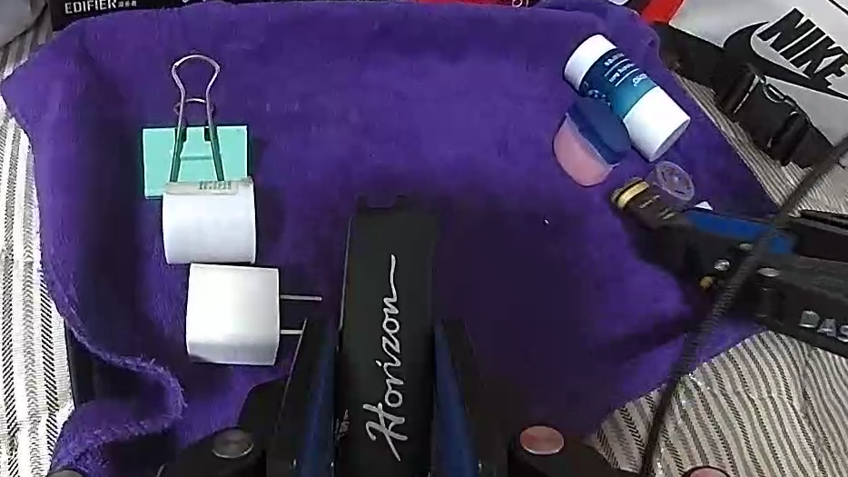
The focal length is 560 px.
If the image is covered over from the top downward, is the black tube marked Horizon hidden before the green binder clip?
[a] yes [b] no
b
If the gripper traveled in a straight line from the camera to each object, which trip would be shorter, the black tube marked Horizon or the white roll?
[a] the black tube marked Horizon [b] the white roll
a
To make the green binder clip as far from the camera as the black tube marked Horizon, which way would the green binder clip need to move, away from the camera or toward the camera?
[a] away from the camera [b] toward the camera
b
If this picture were rotated 180 degrees, would the black tube marked Horizon end up to the left or right of the white roll?
[a] left [b] right
a
